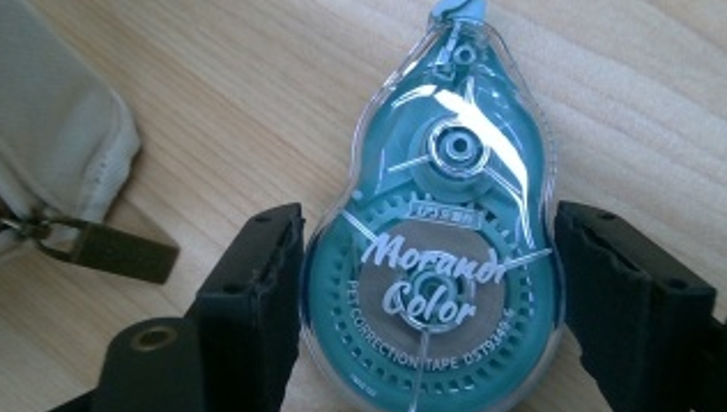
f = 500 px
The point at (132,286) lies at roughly 126 mm from the camera.
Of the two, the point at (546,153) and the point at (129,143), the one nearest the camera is the point at (546,153).
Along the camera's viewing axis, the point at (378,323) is 83 mm out.
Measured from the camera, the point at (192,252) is 125 mm away.
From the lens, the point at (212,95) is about 128 mm away.
